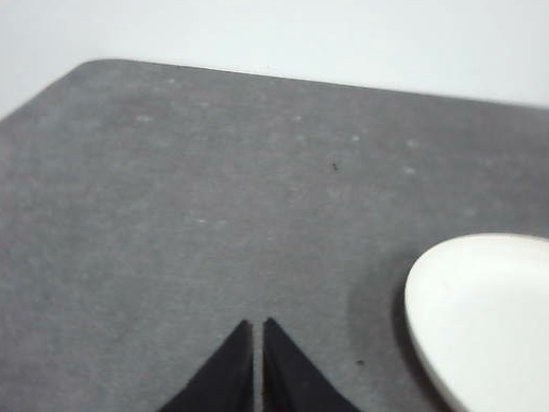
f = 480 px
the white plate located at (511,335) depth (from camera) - 30.5 cm.
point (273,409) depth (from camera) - 9.9 cm.
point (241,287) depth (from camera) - 31.1 cm.
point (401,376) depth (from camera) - 26.7 cm.
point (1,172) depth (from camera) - 39.4 cm.
